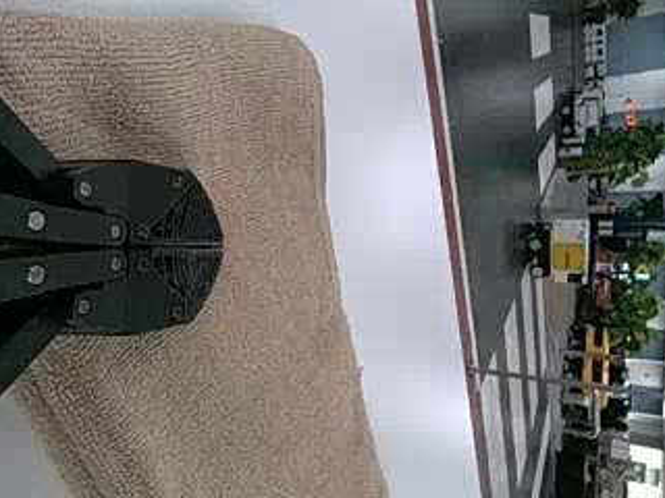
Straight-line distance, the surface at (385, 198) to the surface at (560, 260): 17.8 ft.
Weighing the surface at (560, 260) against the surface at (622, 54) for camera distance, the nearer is the surface at (560, 260).
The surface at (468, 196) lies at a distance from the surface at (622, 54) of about 35.9 ft.
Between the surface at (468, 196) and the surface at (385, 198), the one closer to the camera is the surface at (385, 198).
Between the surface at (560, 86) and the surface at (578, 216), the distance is 12.5 ft.
